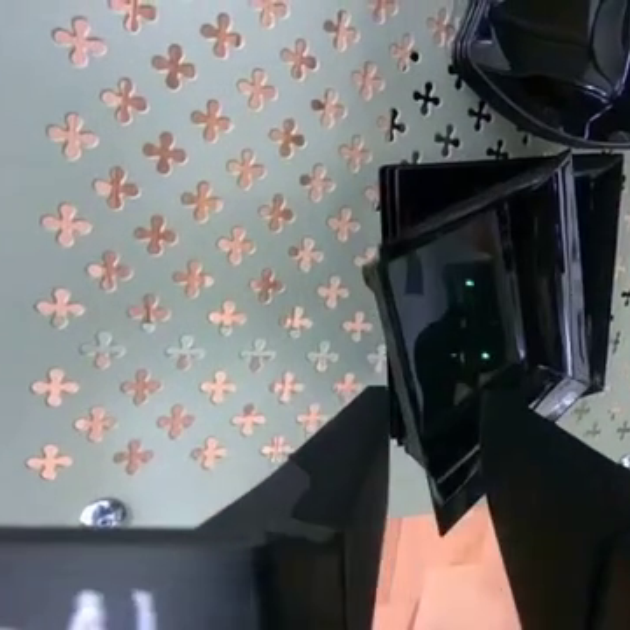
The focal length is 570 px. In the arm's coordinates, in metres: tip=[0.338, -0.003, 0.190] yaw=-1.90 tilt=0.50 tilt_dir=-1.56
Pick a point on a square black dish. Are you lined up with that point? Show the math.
Square black dish: pixel (469, 324)
Where the gripper would land: (366, 371)
Error right in the picture: about 0.020 m
Error up in the picture: about 0.013 m
Picture right, in the arm's axes = (cos(yaw), sin(yaw)) = (cos(-1.90), sin(-1.90)) = (-0.323, -0.946)
Picture up, in the arm's axes = (-sin(yaw), cos(yaw)) = (0.946, -0.323)
Move = error right * picture right + error up * picture up = 0.020 * (-0.323, -0.946) + 0.013 * (0.946, -0.323) = (0.006, -0.023) m
Goal = tip + move = (0.338, -0.003) + (0.006, -0.023) = (0.344, -0.026) m
Length of the move = sqrt(0.006^2 + (-0.023)^2) = 0.024 m
Lined up (within 0.02 m)? 0.024 >= 0.02, so no
